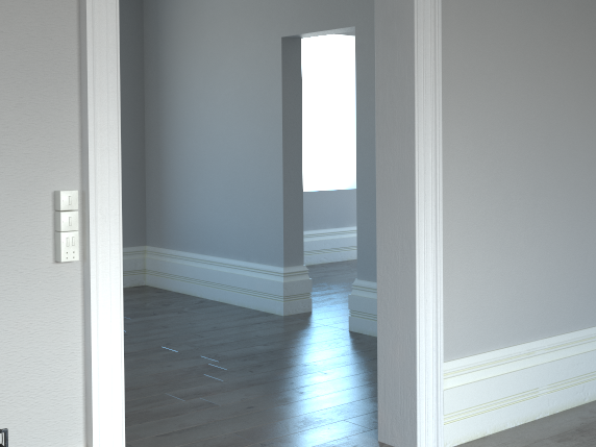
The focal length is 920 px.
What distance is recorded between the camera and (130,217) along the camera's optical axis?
8.32m

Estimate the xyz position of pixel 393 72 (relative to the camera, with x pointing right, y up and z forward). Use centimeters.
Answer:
(40, 64, 388)

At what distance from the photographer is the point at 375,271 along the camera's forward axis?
6233 millimetres

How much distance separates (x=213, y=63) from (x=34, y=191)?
16.0 feet

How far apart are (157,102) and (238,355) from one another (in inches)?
127

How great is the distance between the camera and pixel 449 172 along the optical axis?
398cm

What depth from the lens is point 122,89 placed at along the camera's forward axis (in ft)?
26.8

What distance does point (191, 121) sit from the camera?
777 cm

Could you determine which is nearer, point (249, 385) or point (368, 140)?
point (249, 385)

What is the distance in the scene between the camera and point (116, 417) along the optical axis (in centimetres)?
297

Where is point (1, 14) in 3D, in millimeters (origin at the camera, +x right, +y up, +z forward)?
(-870, 613, 2642)

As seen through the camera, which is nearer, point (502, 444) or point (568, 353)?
point (502, 444)

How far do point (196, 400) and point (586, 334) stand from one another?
77.5 inches

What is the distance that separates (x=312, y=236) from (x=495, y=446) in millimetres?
5786

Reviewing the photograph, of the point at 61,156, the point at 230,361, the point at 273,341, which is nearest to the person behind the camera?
the point at 61,156

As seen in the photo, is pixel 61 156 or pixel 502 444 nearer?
pixel 61 156

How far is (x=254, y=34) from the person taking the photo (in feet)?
23.1

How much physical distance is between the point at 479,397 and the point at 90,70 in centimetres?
231

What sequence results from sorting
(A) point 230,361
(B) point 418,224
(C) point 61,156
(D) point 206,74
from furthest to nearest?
(D) point 206,74
(A) point 230,361
(B) point 418,224
(C) point 61,156

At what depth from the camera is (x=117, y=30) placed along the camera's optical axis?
2878 mm

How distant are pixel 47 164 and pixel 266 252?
14.4ft

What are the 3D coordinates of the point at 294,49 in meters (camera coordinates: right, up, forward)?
(-0.03, 1.31, 6.89)

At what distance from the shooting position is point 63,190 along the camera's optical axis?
9.21 ft
